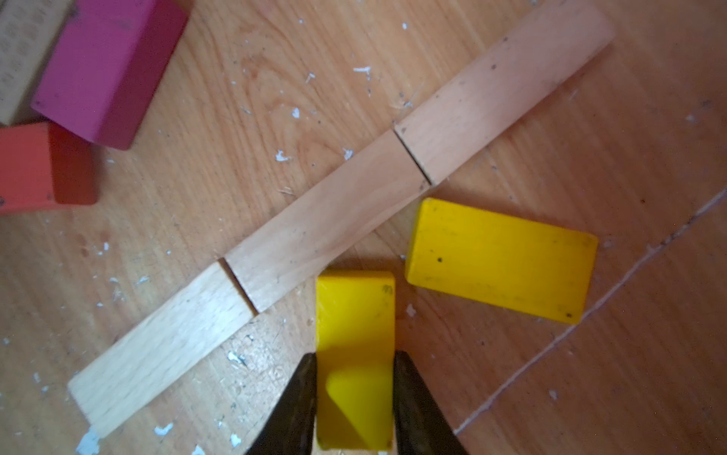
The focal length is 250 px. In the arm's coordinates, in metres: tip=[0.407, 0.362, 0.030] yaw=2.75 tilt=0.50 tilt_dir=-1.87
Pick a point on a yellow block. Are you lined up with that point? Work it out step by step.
Yellow block: at (354, 311)
Spot straight below the gripper: (357, 367)
Error right in the image: about -0.002 m
Error up in the image: about 0.022 m
Image right, in the arm's axes = (cos(yaw), sin(yaw)) = (cos(2.75), sin(2.75)) = (-0.924, 0.382)
Image up, in the arm's axes = (-sin(yaw), cos(yaw)) = (-0.382, -0.924)
Move = error right * image right + error up * image up = -0.002 * (-0.924, 0.382) + 0.022 * (-0.382, -0.924) = (-0.007, -0.021) m
Target = tip + move = (0.407, 0.362) + (-0.007, -0.021) = (0.400, 0.341) m
Distance to move = sqrt((-0.007)^2 + (-0.021)^2) = 0.022 m
Lined up (within 0.02 m)? 0.022 >= 0.02, so no
